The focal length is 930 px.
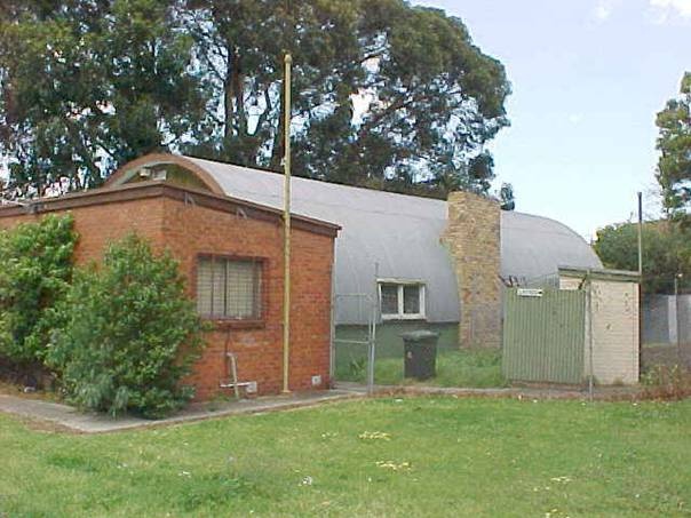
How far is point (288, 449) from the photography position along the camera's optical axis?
10.8 m

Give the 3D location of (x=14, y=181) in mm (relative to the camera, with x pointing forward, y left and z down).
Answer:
(33969, 12138, -2851)

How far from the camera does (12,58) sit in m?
31.2

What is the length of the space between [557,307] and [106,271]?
8.36 metres

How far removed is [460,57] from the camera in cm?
4481

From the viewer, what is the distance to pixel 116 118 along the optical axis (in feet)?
106

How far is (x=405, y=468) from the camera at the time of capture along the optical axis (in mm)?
9648

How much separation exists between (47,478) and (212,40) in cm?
3096

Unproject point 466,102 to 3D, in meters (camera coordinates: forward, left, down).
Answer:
(46.34, -6.04, -7.84)

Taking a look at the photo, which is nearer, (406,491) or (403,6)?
(406,491)

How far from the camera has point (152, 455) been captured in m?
10.2

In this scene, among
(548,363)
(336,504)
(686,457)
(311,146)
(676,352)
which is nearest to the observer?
(336,504)

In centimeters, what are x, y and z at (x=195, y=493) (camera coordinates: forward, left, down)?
(807, 131, 204)

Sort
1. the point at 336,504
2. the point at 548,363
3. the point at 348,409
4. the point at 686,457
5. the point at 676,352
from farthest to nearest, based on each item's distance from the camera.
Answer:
the point at 676,352, the point at 548,363, the point at 348,409, the point at 686,457, the point at 336,504

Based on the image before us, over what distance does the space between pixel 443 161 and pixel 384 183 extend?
15.0 ft

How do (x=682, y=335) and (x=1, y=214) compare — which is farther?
(x=682, y=335)

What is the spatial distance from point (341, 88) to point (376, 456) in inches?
1221

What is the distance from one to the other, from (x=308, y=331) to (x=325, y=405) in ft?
8.44

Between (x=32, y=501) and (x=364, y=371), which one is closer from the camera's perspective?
(x=32, y=501)

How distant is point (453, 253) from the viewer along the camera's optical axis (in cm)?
2583

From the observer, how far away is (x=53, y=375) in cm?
1658

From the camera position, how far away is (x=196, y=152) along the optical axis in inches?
1389

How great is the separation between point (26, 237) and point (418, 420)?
309 inches
